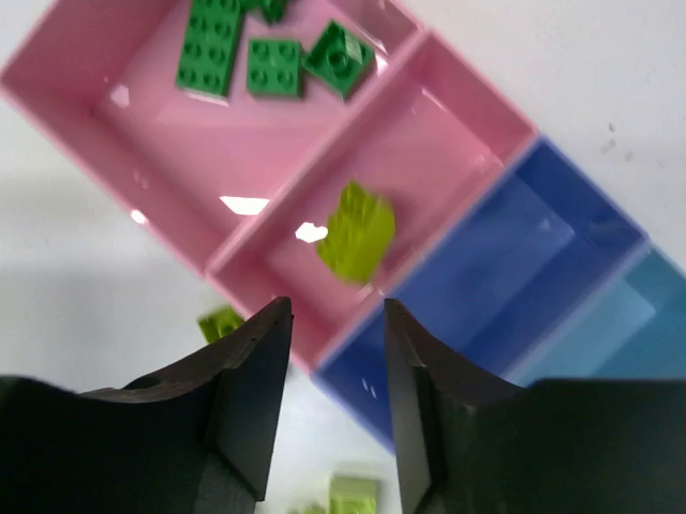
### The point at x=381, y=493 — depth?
295 millimeters

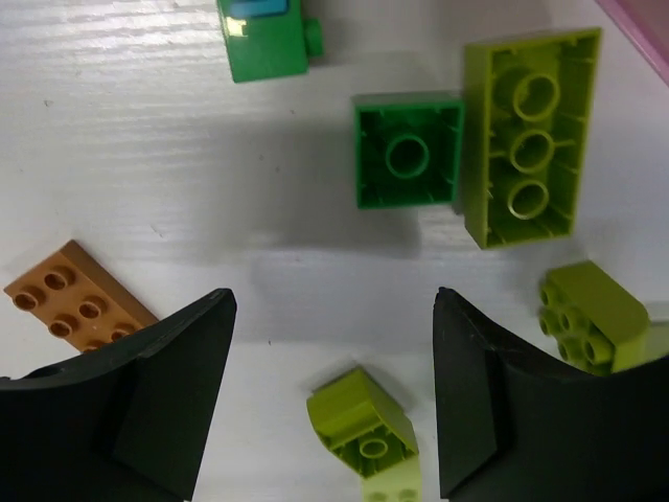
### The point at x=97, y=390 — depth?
73 millimeters

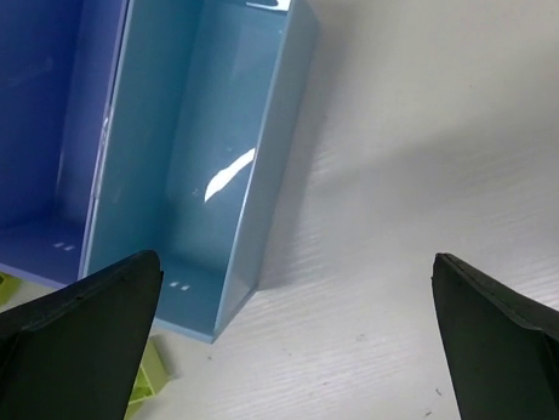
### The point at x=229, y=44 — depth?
276 millimeters

